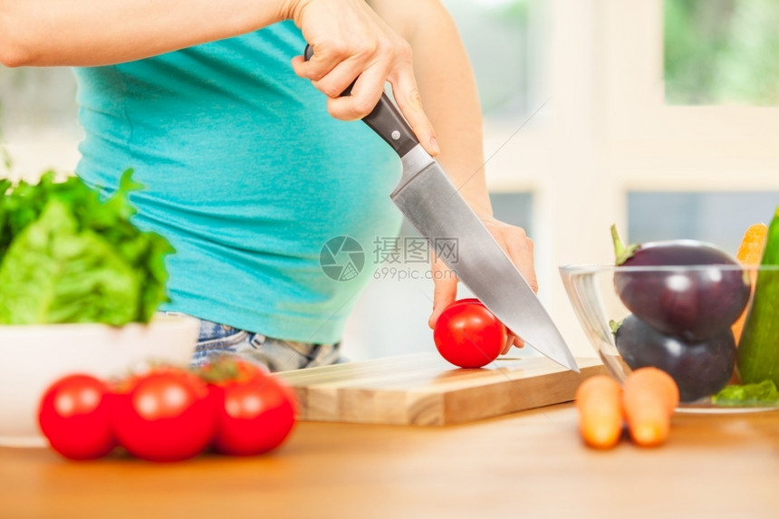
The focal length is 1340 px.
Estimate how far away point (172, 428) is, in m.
0.804
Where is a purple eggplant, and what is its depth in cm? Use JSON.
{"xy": [680, 286], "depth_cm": 92.1}
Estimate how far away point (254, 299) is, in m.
1.243
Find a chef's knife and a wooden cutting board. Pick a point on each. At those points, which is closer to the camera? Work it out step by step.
Chef's knife: at (463, 236), depth ≈ 111.1 cm
Wooden cutting board: at (430, 390), depth ≈ 97.5 cm
Comparison: 97.5 < 111.1
Answer: wooden cutting board
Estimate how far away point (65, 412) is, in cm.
80.9
